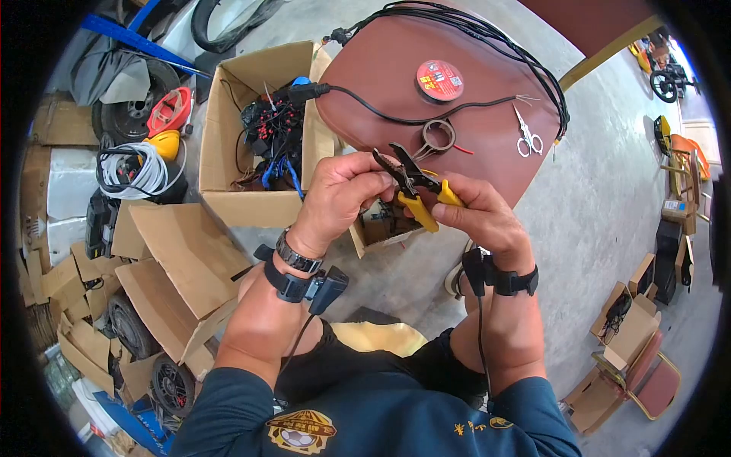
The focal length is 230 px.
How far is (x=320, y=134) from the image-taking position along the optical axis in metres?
0.530

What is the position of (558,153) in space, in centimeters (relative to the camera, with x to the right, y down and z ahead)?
(79.5, -33.4, 71.4)

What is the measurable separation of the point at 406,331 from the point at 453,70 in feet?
1.964

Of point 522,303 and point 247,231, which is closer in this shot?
point 522,303

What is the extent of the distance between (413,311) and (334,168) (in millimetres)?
738

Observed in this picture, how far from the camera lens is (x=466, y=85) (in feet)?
0.952

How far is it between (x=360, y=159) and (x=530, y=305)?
10.93 inches

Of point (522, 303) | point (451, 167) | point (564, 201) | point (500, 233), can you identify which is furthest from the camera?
point (564, 201)

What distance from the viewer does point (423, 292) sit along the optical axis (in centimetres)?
83.0

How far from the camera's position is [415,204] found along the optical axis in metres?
0.272

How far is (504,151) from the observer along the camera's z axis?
306 millimetres

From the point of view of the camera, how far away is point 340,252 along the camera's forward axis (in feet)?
2.645

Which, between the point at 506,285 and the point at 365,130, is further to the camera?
the point at 365,130

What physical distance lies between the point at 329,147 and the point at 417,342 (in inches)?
22.20

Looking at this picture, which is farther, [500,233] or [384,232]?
[384,232]

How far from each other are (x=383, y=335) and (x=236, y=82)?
2.880 ft

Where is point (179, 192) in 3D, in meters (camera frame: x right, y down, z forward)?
(-0.877, -0.184, 0.789)

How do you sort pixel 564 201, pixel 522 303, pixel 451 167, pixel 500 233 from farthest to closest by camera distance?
pixel 564 201
pixel 451 167
pixel 522 303
pixel 500 233

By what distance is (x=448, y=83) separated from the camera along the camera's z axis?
0.921ft

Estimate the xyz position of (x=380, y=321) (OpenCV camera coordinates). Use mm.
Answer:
(33, 311, 782)

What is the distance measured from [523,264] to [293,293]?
28.2cm

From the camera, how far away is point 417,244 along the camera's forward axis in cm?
79.8

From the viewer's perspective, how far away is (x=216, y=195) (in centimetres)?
50.1
